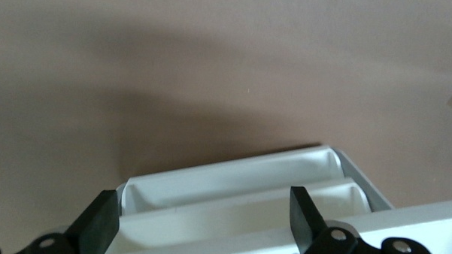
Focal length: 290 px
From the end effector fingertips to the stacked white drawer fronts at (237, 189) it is 20.1 cm.
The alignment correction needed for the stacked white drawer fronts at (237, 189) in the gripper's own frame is 2.6 cm to the right and 8.2 cm down.
